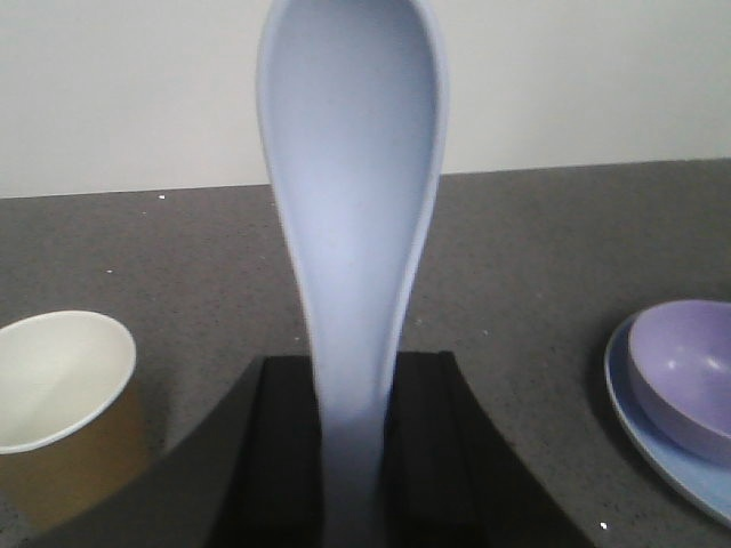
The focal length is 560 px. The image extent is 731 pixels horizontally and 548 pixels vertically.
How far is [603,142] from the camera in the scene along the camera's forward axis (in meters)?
0.731

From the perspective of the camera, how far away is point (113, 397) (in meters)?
0.271

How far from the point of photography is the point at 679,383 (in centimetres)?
42.1

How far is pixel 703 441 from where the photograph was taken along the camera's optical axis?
0.341m

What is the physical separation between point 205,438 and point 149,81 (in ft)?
1.972

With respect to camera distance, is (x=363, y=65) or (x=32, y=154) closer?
(x=363, y=65)

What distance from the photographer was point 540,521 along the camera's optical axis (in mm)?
67

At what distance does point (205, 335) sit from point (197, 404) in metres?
0.074

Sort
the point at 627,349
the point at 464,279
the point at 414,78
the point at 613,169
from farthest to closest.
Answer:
the point at 613,169 > the point at 464,279 > the point at 627,349 > the point at 414,78

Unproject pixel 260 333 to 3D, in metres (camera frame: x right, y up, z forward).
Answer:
(-0.078, -0.071, 0.484)

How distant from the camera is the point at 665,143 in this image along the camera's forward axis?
2.441ft

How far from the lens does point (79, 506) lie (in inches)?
11.22

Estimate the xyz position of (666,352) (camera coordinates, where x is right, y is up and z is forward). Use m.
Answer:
(0.235, -0.076, 0.425)

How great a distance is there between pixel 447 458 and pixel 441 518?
0.042 ft

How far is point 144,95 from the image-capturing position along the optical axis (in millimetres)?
616

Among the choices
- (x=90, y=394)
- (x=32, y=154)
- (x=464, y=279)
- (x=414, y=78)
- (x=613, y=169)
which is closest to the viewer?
(x=414, y=78)

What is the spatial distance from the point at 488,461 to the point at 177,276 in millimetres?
502

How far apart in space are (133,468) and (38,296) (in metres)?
0.283

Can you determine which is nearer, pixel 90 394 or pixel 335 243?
pixel 335 243

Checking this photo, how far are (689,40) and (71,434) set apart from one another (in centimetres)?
74.2

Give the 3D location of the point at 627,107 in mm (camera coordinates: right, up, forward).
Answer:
(342, 178, 706)

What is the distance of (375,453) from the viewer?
0.097 m

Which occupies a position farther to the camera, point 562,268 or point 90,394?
point 562,268
